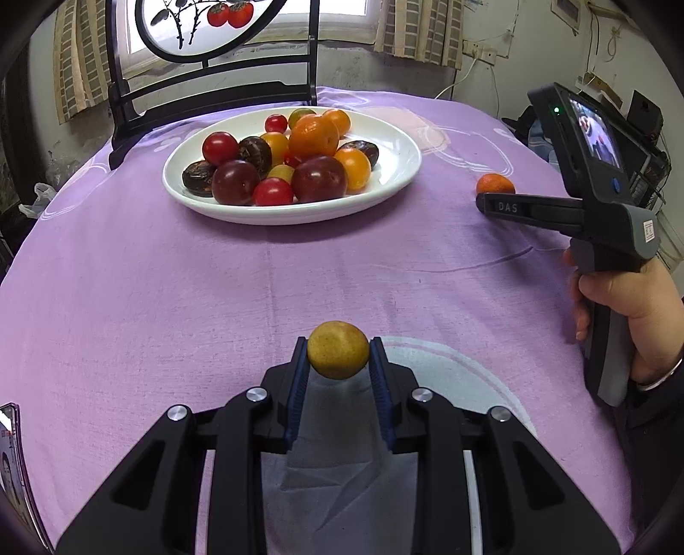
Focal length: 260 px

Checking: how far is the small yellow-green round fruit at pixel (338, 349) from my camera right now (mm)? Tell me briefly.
Around 105 millimetres.
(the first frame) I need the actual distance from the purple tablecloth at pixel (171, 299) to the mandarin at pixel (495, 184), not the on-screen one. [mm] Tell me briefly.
Around 301 millimetres, point to point.
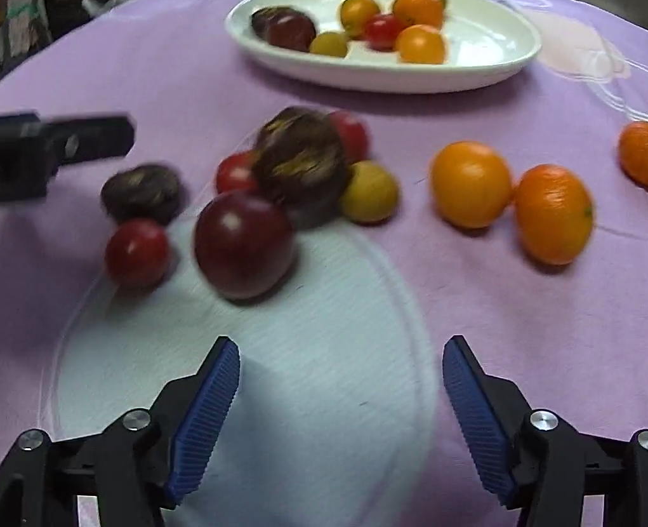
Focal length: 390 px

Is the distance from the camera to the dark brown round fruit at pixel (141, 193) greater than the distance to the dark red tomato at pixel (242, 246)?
yes
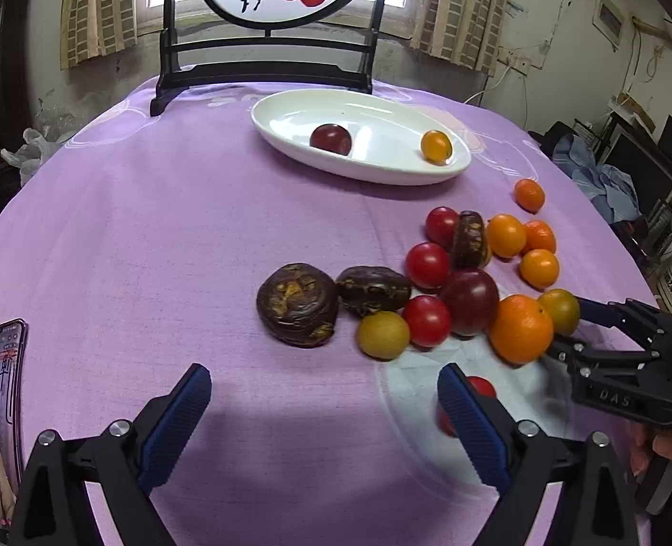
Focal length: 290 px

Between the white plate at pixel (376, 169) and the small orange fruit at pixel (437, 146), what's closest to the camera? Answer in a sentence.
That would be the white plate.
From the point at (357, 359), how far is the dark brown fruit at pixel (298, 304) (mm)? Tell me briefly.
44 millimetres or so.
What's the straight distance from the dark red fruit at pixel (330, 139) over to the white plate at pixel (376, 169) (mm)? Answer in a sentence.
My estimate is 54 millimetres.
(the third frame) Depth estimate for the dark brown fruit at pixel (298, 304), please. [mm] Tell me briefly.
143 millimetres from the camera.
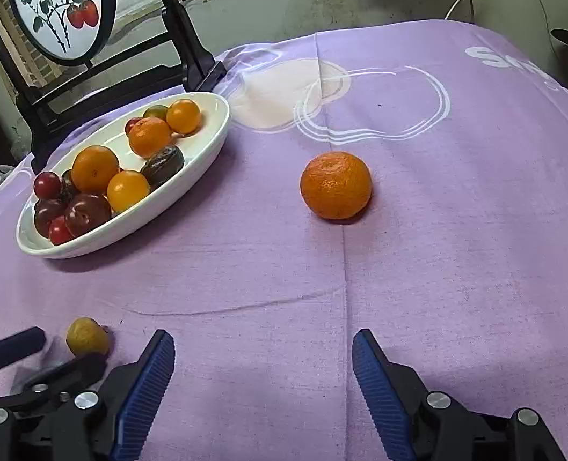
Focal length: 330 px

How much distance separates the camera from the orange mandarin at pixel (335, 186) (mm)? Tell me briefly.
Around 187 millimetres.
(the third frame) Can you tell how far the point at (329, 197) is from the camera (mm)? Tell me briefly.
Roughly 241 millimetres from the viewpoint.
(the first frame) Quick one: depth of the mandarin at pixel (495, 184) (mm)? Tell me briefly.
Approximately 221 millimetres.
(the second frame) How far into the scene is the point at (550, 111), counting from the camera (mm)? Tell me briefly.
Roughly 227 millimetres.
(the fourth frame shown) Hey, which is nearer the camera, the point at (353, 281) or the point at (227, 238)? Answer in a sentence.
The point at (353, 281) is nearer the lens.
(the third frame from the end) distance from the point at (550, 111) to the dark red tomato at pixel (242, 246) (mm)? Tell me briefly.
Best guess: 232 millimetres.
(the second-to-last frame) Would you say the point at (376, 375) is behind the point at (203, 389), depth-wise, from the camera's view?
yes
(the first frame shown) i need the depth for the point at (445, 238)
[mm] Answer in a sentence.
The point at (445, 238) sits about 200 millimetres away.
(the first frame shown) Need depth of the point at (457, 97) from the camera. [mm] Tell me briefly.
860 millimetres, roughly.
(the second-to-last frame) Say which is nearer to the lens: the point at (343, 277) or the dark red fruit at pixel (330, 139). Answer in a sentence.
The point at (343, 277) sits closer.
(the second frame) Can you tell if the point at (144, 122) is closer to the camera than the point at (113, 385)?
no
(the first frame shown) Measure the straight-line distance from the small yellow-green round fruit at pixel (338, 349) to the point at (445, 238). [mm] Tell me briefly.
Around 144 millimetres.
